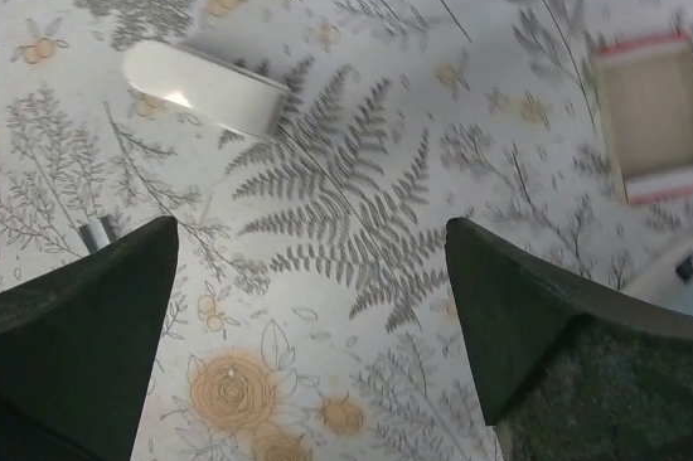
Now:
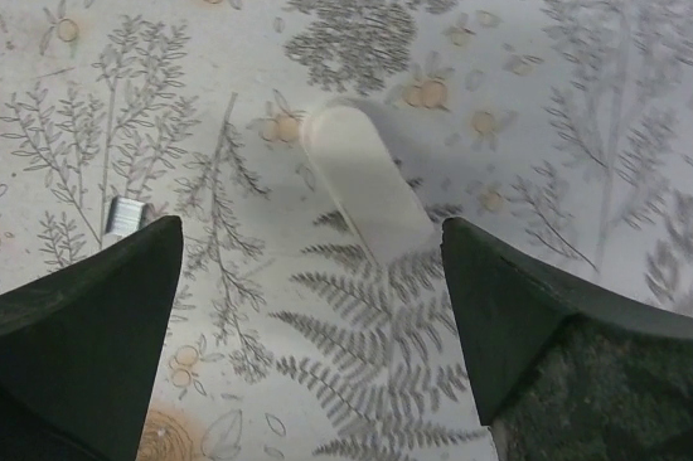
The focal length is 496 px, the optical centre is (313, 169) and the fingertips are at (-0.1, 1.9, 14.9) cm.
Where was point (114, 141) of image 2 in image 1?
[57, 190]
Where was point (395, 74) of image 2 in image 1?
[193, 5]
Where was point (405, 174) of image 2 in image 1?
[252, 66]
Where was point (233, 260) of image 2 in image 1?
[186, 213]
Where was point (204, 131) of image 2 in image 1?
[105, 140]
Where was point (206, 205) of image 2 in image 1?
[141, 189]
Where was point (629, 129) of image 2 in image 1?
out of view
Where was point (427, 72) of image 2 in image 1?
out of view
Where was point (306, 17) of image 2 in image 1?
[110, 16]
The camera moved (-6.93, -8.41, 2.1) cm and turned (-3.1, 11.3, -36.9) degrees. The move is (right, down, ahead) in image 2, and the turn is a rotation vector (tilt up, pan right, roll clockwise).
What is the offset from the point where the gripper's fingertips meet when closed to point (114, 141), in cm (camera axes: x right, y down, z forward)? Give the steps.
Same point in image 1: (57, 190)
Lens distortion: small
With the camera's turn undone = (57, 190) rotated by (3.1, -11.3, 36.9) degrees = (-24, -47)
Disparity in y = -47 - 141 = -188 px
Pixels from centre = -47 - 169 = -216 px
Depth = (focal length * move down - pixels from centre * move ahead) / disparity = (496 * (-8.41) - (-216) * 2.1) / (-188) = (-4171.36 - (-453.6)) / (-188) = -3717.76 / (-188) = 19.8 cm
Right of the camera = (x - centre x) * depth / focal length = (114 - 313) * 19.8 / 496 = -7.9 cm
Down from the camera = (y - centre y) * depth / focal length = (141 - 169) * 19.8 / 496 = -1.1 cm
From the fingertips = (right, down, depth) - fingertips = (-7.9, -1.1, 19.8) - (-0.1, 1.9, 14.9) = (-7.8, -3.0, 4.9) cm
Is that point where the fingertips would close? no
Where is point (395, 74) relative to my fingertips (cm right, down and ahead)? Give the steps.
Same point in image 1: (193, 5)
Lens distortion: small
With the camera's turn undone = (193, 5) rotated by (3.1, -11.3, 36.9) degrees = (230, -106)
Disparity in y = -106 - 74 = -180 px
Pixels from centre = -106 - 169 = -275 px
Depth = (focal length * move down - pixels from centre * move ahead) / disparity = (496 * (-8.41) - (-275) * 2.1) / (-180) = (-4171.36 - (-577.5)) / (-180) = -3593.86 / (-180) = 20.0 cm
Right of the camera = (x - centre x) * depth / focal length = (395 - 313) * 20.0 / 496 = 3.3 cm
Down from the camera = (y - centre y) * depth / focal length = (74 - 169) * 20.0 / 496 = -3.8 cm
From the fingertips = (right, down, depth) - fingertips = (3.3, -3.8, 20.0) - (-0.1, 1.9, 14.9) = (3.4, -5.7, 5.1) cm
Is that point where the fingertips would close? no
